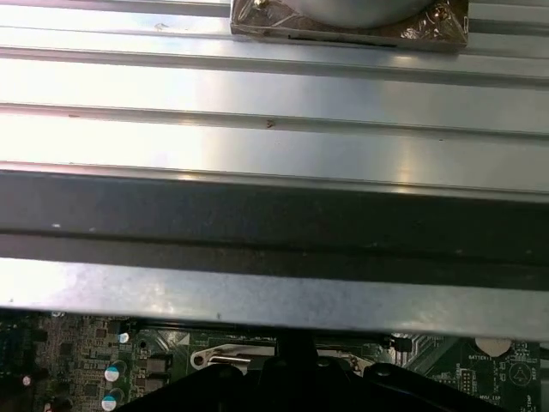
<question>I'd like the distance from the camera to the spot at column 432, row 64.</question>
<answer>231 millimetres</answer>
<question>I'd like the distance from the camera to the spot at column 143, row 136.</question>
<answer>227 millimetres</answer>
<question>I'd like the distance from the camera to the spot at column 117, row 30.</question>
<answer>233 millimetres</answer>
